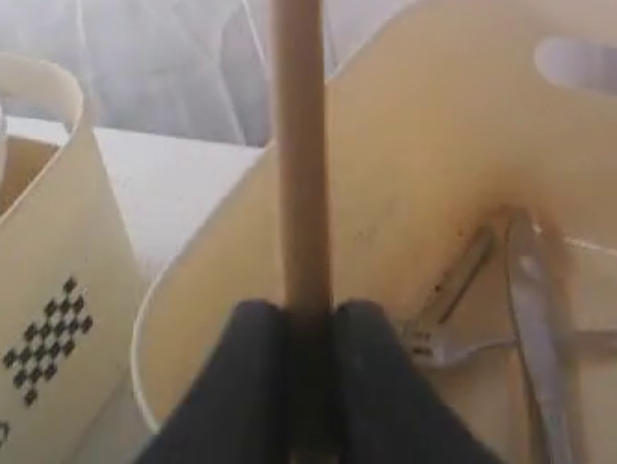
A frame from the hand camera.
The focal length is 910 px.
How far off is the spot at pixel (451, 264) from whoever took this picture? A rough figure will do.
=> ~0.46 m
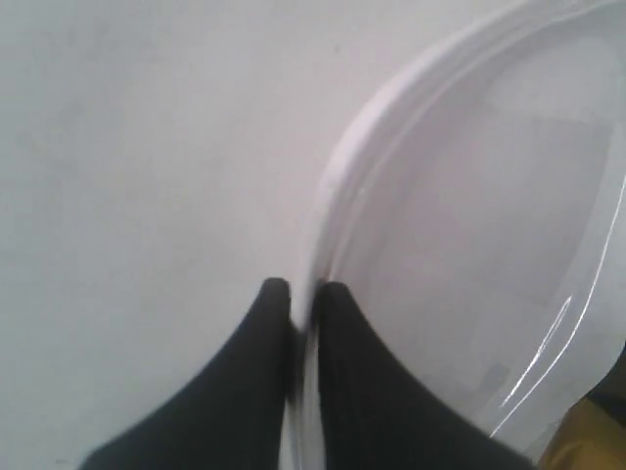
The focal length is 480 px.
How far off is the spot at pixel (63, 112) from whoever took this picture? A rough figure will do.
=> ~0.09 m
